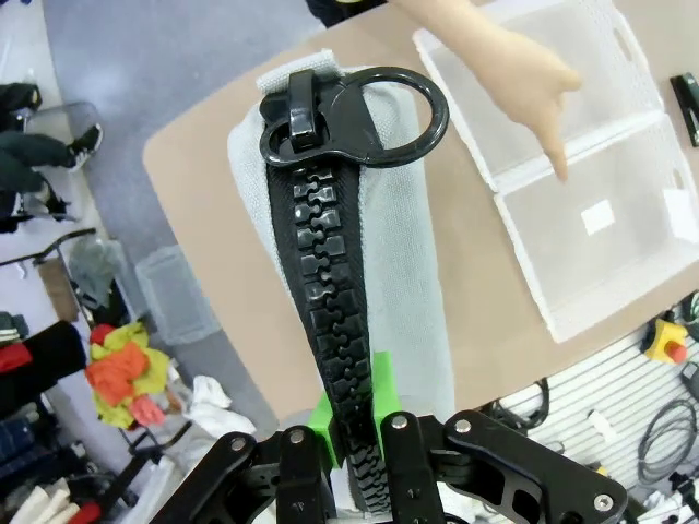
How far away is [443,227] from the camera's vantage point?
1.716 feet

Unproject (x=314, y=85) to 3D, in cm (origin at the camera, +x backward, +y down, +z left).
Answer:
(-11.7, -5.8, 1.2)

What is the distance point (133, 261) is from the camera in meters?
1.526

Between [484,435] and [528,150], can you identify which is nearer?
[484,435]

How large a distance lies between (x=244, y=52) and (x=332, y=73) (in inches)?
56.19

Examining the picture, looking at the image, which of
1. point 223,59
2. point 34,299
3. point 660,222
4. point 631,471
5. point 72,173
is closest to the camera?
point 660,222

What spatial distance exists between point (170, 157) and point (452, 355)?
513mm

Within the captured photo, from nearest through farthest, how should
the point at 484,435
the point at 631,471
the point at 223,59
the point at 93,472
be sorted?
the point at 484,435
the point at 631,471
the point at 223,59
the point at 93,472

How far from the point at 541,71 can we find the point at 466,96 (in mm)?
227

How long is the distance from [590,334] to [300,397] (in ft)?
1.526

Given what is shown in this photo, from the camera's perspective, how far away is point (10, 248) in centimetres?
156.8

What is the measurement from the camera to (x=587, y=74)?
446mm

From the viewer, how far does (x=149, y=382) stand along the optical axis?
1.446m

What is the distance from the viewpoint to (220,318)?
0.581 m

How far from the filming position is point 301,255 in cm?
11.1

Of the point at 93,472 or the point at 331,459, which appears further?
the point at 93,472

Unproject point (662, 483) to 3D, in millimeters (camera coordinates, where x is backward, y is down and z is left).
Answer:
(-711, 583, -845)

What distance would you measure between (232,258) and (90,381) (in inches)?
48.70

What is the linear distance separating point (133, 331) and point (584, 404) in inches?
61.46

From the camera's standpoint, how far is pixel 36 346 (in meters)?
1.093

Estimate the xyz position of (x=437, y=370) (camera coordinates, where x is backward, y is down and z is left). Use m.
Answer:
(-0.193, 0.052, -0.044)

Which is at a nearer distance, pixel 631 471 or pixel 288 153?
pixel 288 153

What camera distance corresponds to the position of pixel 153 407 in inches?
57.84
